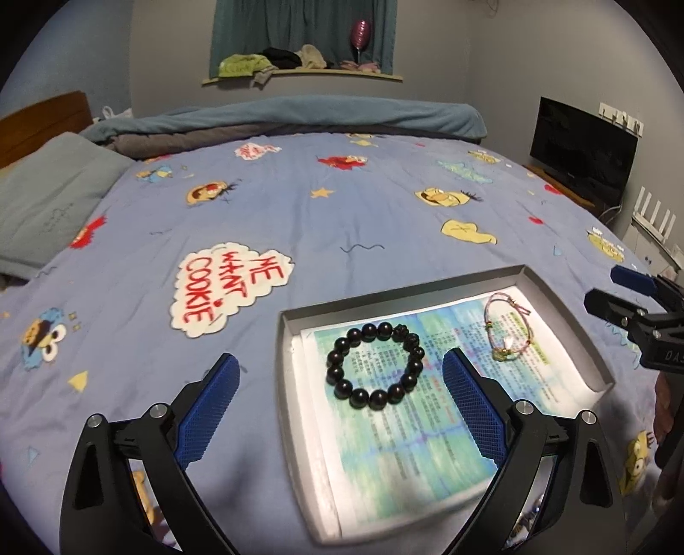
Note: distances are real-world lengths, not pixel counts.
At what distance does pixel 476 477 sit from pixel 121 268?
19.24 inches

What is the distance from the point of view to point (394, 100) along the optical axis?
3.139 ft

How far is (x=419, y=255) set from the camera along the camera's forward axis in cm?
33.8

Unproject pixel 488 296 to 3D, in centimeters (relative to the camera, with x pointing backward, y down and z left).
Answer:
(-27.6, 1.7, -17.3)

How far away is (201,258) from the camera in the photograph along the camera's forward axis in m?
0.321

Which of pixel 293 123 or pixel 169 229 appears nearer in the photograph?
pixel 169 229

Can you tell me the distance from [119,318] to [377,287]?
1.039 feet

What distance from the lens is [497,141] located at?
1605mm

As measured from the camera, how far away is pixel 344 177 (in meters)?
0.548

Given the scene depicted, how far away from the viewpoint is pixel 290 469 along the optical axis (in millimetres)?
128

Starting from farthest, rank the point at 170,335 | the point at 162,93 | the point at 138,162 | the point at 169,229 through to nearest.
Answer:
the point at 162,93 > the point at 138,162 > the point at 169,229 > the point at 170,335

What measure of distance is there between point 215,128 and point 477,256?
96.1 centimetres

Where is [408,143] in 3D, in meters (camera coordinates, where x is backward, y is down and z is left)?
(-0.845, -0.505, -0.243)

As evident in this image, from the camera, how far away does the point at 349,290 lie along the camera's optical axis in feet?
0.951

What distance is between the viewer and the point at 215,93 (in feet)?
4.839

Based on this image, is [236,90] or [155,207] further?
[236,90]

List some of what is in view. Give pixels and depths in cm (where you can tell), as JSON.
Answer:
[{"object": "shallow grey tray", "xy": [286, 341], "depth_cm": 22.4}, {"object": "rolled blanket", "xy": [325, 115], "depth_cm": 89.2}, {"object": "dark TV", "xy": [581, 149]}, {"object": "small gold charm", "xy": [501, 354], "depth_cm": 22.1}, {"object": "blue cartoon-print bedspread", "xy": [342, 222], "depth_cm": 40.1}, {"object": "printed paper sheet", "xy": [410, 427], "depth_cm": 17.8}]

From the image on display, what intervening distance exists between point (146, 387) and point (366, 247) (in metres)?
0.310
